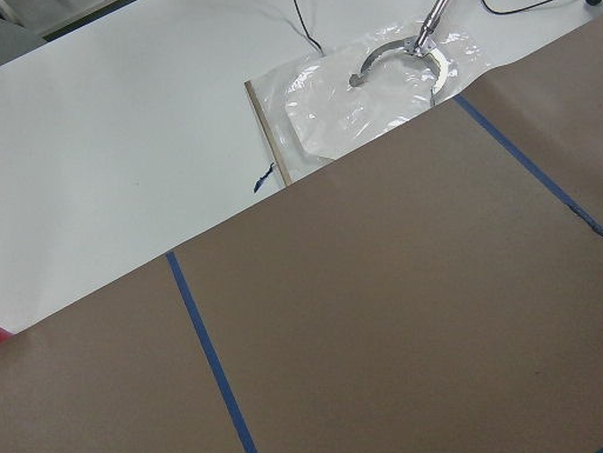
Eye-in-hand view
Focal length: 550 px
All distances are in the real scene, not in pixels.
(1) Distance between point column 515, row 298 and point column 394, row 328 please
Round it. Say it as you would aloud.
Solution: twelve centimetres
(2) which one is more distant point column 21, row 177 or point column 394, row 328
Solution: point column 21, row 177
(3) how far away is point column 316, row 433 from the camera in this shot
Round it. Say it as you would aloud.
Solution: fifty-one centimetres
(4) Give the depth of point column 268, row 179 relative to the camera. Round it. Say it as you would aloud.
Solution: eighty centimetres
(5) Can you tell how far point column 394, row 206 is from the camera? Round it. Say it as you would aloud.
Solution: sixty-two centimetres
(6) Do you think point column 515, row 298 or point column 357, row 117 is closer to the camera?
Solution: point column 515, row 298
